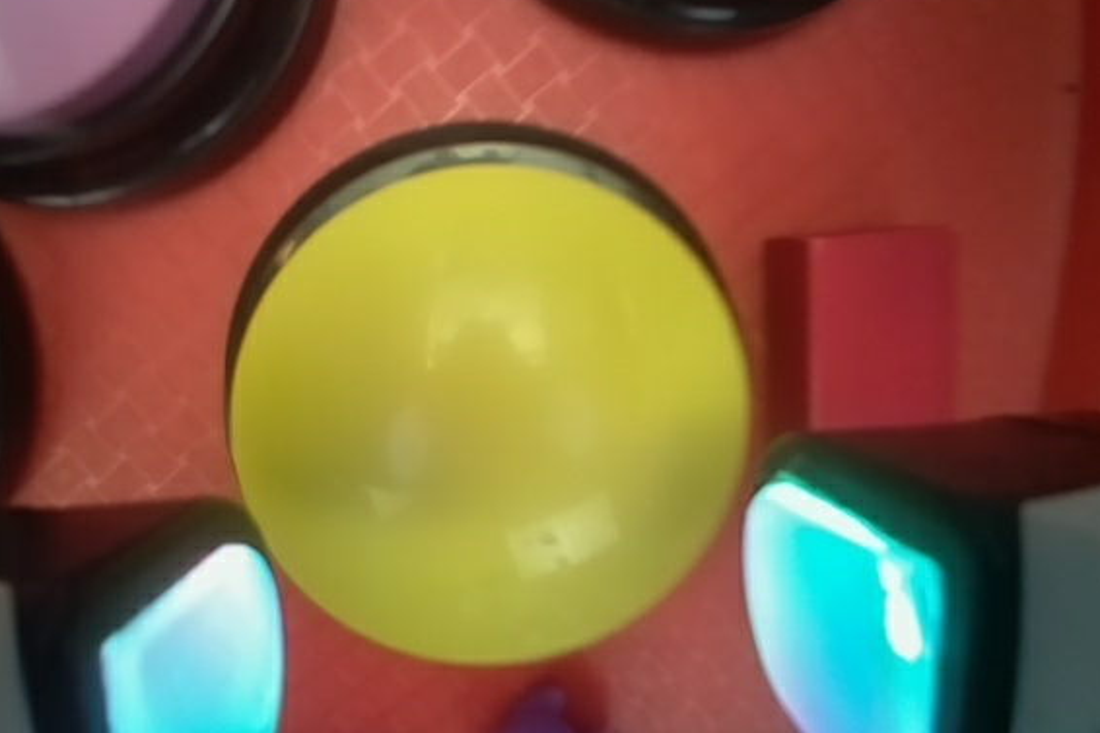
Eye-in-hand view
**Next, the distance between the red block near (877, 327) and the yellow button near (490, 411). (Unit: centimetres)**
7.0cm

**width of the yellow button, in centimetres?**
7.0cm

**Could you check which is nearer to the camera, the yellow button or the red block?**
The yellow button

